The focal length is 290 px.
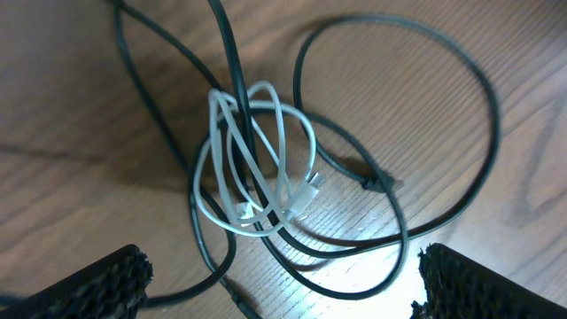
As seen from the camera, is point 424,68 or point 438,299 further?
point 424,68

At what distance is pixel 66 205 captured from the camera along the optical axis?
0.617ft

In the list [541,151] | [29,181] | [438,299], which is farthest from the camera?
[541,151]

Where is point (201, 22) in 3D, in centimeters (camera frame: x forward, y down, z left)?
(19.8, -9.5, 5.9)

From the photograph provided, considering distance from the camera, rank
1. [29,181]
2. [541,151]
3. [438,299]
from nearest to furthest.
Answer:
[438,299], [29,181], [541,151]

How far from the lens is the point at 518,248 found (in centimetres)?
21.9

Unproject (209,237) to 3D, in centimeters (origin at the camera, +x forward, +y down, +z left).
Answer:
(19.6, 5.4, 5.2)

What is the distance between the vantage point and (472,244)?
0.706 ft

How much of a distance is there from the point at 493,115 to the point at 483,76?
31 millimetres

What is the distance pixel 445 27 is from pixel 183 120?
20.4 centimetres

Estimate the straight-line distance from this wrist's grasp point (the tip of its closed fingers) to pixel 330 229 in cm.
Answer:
11.5

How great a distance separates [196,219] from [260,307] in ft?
0.247

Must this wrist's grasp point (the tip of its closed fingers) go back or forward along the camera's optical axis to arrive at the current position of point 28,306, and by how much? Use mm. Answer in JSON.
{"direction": "back", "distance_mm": 36}

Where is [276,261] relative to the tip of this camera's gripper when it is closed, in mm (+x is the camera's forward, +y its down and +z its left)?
(105, 38, 6)

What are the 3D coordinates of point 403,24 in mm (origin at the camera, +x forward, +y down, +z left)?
(212, -100, -87)

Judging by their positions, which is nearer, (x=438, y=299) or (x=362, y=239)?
(x=438, y=299)

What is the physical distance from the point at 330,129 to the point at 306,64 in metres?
0.050

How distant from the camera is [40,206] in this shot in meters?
0.186

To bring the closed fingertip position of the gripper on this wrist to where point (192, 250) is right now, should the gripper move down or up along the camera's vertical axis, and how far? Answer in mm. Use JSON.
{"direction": "down", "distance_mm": 28}

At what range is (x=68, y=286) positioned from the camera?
2.59 inches

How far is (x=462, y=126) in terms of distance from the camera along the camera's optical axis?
8.48 inches

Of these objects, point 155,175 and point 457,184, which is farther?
point 457,184

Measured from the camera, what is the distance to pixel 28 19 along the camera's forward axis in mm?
187

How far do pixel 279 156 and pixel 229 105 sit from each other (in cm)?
4.6

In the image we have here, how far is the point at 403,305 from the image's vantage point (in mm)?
209

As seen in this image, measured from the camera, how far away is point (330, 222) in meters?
0.204

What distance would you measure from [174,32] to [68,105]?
8.5 cm
